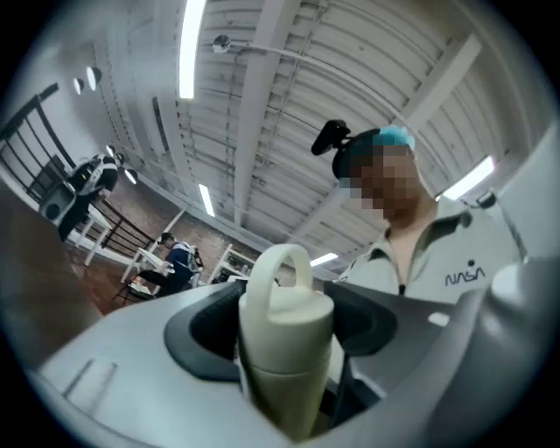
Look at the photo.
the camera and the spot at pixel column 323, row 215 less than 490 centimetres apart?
Yes
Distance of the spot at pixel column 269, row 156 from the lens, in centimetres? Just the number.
190.6
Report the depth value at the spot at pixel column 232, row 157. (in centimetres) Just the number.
215.4
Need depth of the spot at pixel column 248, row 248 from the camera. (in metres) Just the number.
3.760
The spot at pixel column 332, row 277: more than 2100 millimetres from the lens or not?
Yes
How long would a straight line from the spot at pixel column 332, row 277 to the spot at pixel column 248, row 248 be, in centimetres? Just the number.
273.7
